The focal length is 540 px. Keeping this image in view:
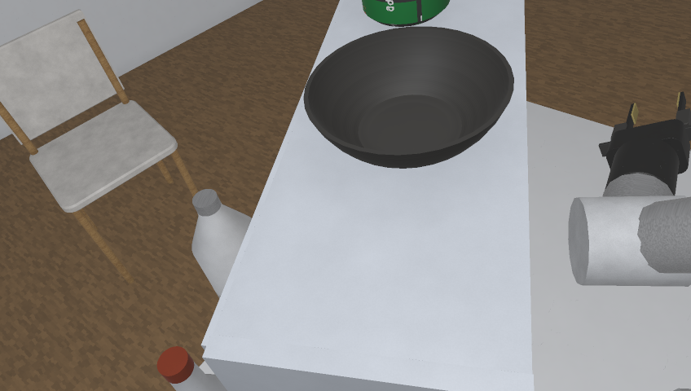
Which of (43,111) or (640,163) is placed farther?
(43,111)

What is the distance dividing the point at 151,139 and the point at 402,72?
1.75m

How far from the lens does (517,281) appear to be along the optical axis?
0.923 feet

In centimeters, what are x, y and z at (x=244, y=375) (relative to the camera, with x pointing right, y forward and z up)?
(-5.3, 28.6, -9.5)

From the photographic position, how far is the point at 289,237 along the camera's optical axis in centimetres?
32.4

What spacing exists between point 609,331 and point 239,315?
0.67 m

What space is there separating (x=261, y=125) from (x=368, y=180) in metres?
2.38

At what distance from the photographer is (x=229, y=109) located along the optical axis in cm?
279.6

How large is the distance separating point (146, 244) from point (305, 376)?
2.14 metres

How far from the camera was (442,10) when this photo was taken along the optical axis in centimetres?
45.8

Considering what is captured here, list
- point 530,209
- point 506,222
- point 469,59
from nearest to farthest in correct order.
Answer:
point 506,222 → point 469,59 → point 530,209

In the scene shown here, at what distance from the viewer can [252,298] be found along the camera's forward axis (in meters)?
0.30

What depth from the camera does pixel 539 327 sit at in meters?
0.80

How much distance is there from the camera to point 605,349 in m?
0.76

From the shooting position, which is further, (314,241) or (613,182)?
(613,182)

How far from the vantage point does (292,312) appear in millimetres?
289

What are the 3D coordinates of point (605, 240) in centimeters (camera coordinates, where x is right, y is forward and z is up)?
(23.5, 49.1, -4.1)
